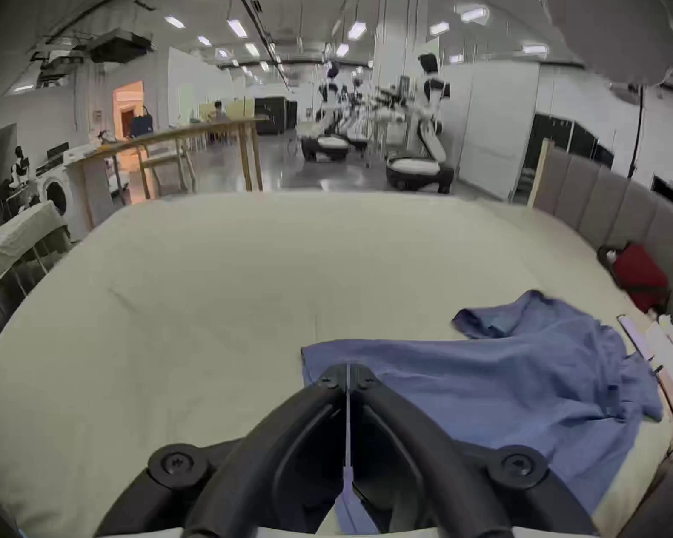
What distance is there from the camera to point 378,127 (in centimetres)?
359.5

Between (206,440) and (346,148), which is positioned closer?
(206,440)

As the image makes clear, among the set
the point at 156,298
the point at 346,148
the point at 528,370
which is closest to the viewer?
the point at 528,370

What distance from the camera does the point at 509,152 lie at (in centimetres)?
203.7

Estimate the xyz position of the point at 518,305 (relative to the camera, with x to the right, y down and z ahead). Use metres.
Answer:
(0.334, 0.070, 0.360)

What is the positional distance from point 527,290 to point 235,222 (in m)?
0.761

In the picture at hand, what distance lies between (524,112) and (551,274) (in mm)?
2499

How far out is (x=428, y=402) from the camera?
0.238 metres

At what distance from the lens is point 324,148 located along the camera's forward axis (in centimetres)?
320.0

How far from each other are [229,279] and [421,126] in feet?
7.883

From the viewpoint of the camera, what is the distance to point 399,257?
51.4 centimetres

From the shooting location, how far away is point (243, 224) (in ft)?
2.066

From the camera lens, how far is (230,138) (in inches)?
215.04

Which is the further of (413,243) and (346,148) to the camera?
(346,148)

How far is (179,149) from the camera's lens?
82.74 inches

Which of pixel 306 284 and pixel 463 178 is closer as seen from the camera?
pixel 306 284

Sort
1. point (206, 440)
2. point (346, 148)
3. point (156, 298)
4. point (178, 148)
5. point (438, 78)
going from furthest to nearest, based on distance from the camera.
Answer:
point (346, 148) → point (178, 148) → point (438, 78) → point (156, 298) → point (206, 440)

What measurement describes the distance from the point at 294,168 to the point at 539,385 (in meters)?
3.464

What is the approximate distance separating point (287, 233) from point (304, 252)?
0.102 metres

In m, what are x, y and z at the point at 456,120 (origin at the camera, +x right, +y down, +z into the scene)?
(1.636, -2.051, 2.655)

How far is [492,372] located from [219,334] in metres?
0.383

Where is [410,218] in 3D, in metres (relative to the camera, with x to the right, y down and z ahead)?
(0.228, -0.155, 0.708)

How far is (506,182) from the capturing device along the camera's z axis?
2203 millimetres
